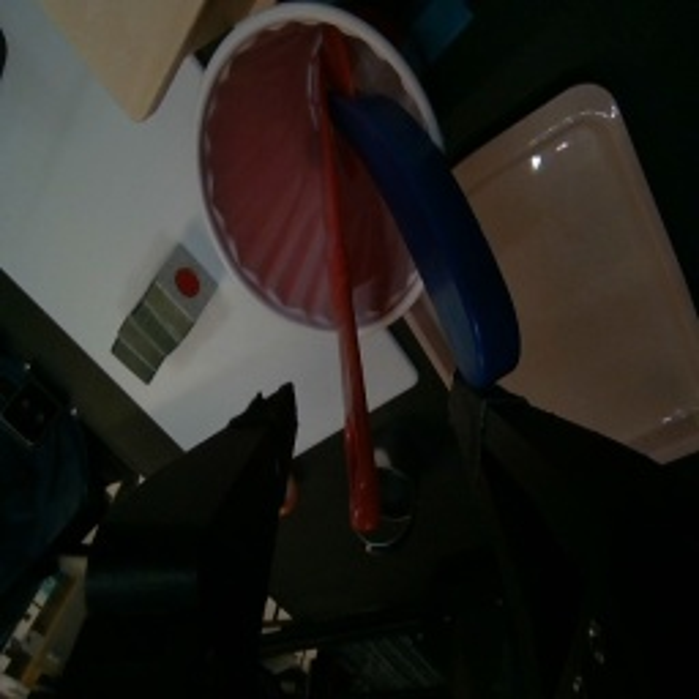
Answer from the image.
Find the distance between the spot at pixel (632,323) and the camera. 11.0 in
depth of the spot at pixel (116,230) 13.9 in
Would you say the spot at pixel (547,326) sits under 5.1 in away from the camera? no
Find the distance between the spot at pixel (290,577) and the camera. 22.8 in
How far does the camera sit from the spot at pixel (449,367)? 12.8 in
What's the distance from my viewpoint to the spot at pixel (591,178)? 9.5 in
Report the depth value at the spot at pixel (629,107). 8.8 in
